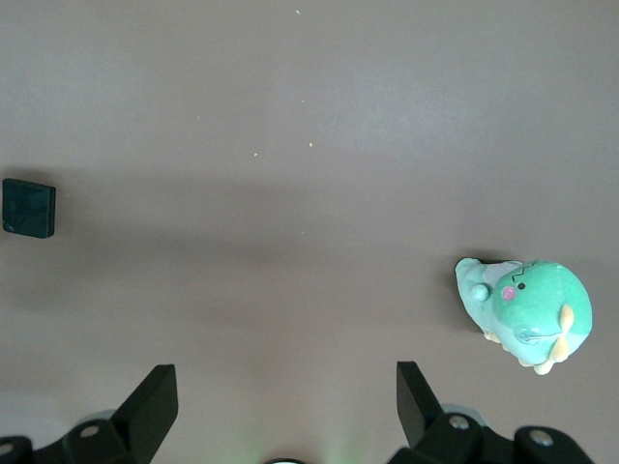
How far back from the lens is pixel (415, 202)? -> 566mm, roughly.
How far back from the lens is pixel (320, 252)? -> 591mm, roughly.
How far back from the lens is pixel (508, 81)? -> 522mm, roughly.
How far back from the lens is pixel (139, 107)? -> 552mm, roughly.
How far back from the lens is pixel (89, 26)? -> 529mm, roughly.
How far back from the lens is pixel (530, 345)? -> 427mm, roughly.
